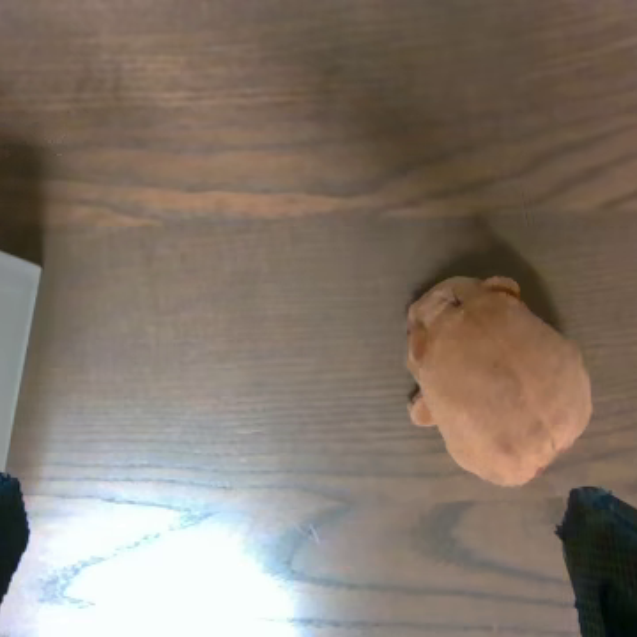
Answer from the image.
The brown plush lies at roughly 28.2cm from the camera.
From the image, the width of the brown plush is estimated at 7.8cm.
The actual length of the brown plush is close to 11.0cm.
